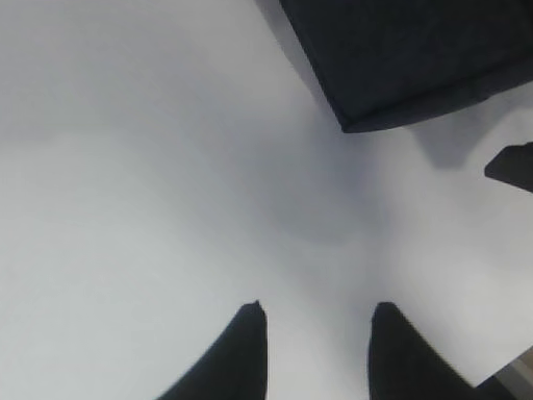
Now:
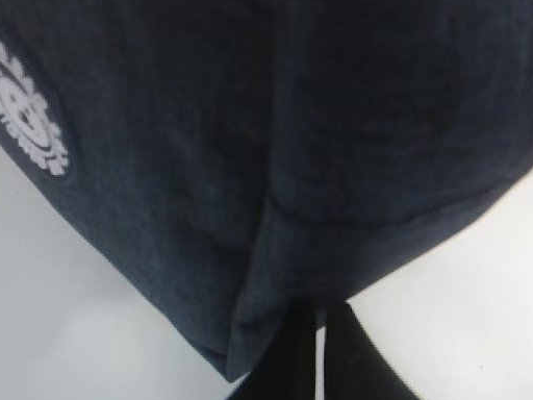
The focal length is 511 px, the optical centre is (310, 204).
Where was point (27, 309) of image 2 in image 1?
[205, 52]
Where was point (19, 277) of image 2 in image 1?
[203, 24]
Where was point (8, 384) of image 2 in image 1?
[183, 104]
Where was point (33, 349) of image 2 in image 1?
[205, 84]
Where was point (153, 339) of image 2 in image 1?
[291, 106]
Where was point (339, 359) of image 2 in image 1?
on the gripper
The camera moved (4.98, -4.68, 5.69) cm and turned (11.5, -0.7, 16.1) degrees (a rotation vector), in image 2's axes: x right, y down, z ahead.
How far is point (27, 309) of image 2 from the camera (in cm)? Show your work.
In image 1: (205, 52)
Lens distortion: small
Corrected for the turn = (205, 52) rotated by (-11.5, 0.7, -16.1) degrees = (192, 190)
Parallax in x = 192 - 27 = 165 px
Pixels from centre = 192 - 310 = -118 px
Depth = (focal length * move right - pixels from centre * move ahead) / parallax = (511 * 4.98 - (-118) * 5.69) / 165 = (2544.78 - (-671.42)) / 165 = 3216.2 / 165 = 19.5 cm
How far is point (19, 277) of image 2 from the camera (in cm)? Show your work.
In image 1: (203, 24)
Lens distortion: small
Corrected for the turn = (203, 24) rotated by (-11.5, 0.7, -16.1) degrees = (184, 166)
Parallax in x = 184 - 19 = 165 px
Pixels from centre = 184 - 310 = -126 px
Depth = (focal length * move right - pixels from centre * move ahead) / parallax = (511 * 4.98 - (-126) * 5.69) / 165 = (2544.78 - (-716.94)) / 165 = 3261.72 / 165 = 19.8 cm
